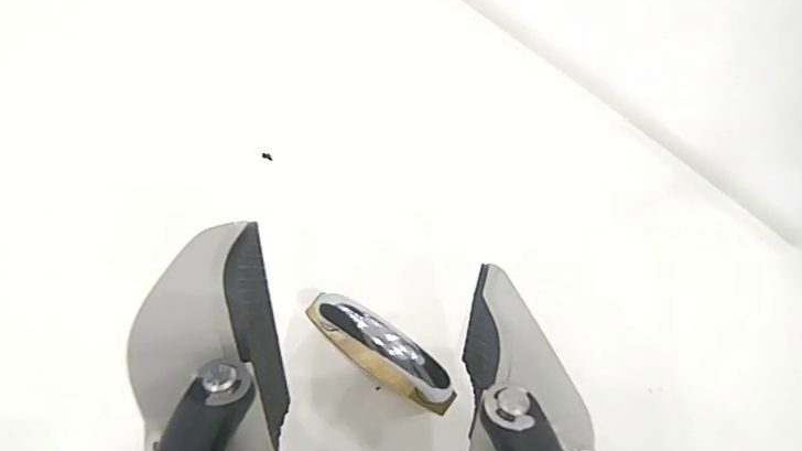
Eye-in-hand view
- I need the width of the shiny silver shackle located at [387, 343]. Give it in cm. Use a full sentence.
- The physical width of the shiny silver shackle located at [387, 343] comes out to 1.4 cm.
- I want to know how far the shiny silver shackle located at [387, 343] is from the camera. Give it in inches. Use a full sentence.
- From the viewpoint of this photo, the shiny silver shackle located at [387, 343] is 5.4 in away.
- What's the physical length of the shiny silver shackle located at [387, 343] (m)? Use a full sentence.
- The estimate for the length of the shiny silver shackle located at [387, 343] is 0.046 m.
